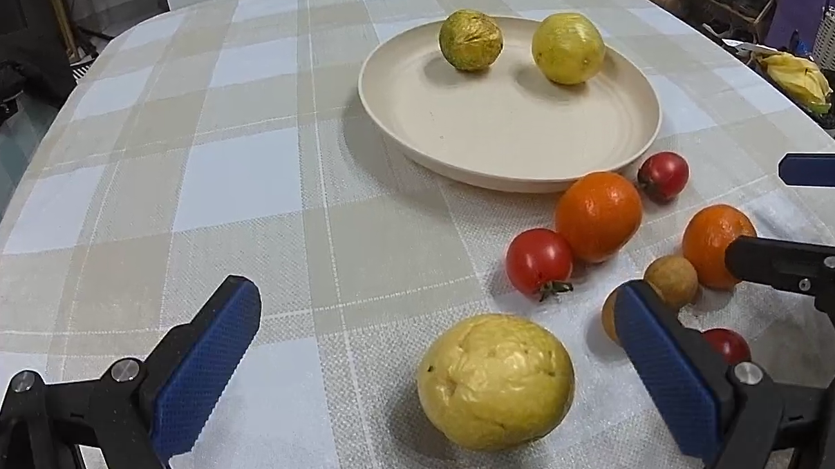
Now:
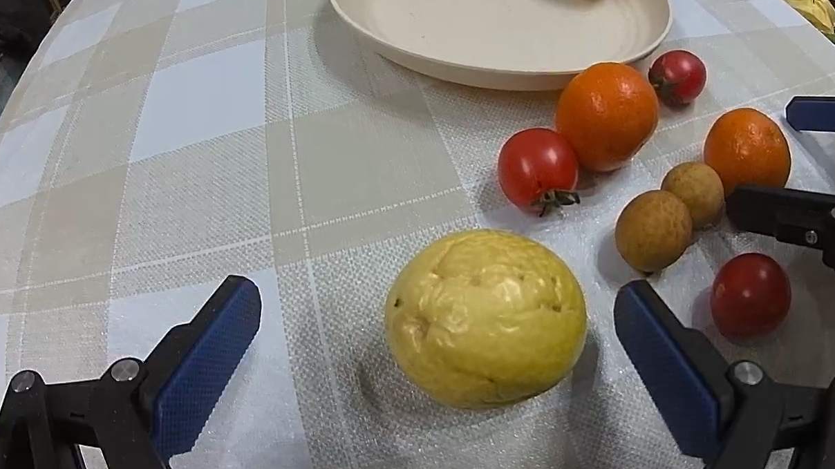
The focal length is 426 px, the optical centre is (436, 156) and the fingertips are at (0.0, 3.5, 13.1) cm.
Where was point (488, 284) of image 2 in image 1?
[501, 356]
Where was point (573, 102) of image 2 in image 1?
[570, 208]
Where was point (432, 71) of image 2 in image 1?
[450, 173]
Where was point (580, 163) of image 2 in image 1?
[574, 257]
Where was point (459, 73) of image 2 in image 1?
[473, 177]
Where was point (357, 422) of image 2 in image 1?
[386, 463]
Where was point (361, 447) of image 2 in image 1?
out of view
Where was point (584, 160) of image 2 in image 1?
[577, 254]
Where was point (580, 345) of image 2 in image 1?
[570, 402]
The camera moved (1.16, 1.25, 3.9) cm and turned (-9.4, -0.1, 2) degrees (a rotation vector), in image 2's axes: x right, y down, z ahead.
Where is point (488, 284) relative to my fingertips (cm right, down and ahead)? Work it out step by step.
In image 1: (501, 356)
Lens distortion: too large to triangulate
Depth ≈ 10.9 cm
Right of the camera = (x - centre x) × depth / focal length = (488 - 436) × 10.9 / 426 = 1.3 cm
Down from the camera = (y - centre y) × depth / focal length = (284 - 156) × 10.9 / 426 = 3.3 cm
From the fingertips = (right, down, depth) - fingertips = (1.3, 3.3, 10.9) - (0.0, 3.5, 13.1) = (1.3, -0.2, -2.2) cm
Between the fingers? yes
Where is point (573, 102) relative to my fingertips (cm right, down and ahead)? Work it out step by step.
In image 1: (570, 208)
Lens distortion: too large to triangulate
Depth ≈ 18.3 cm
Right of the camera ≈ 6.2 cm
Down from the camera ≈ -2.4 cm
From the fingertips = (right, down, depth) - fingertips = (6.2, -2.4, 18.3) - (0.0, 3.5, 13.1) = (6.2, -5.9, 5.2) cm
Between the fingers? no
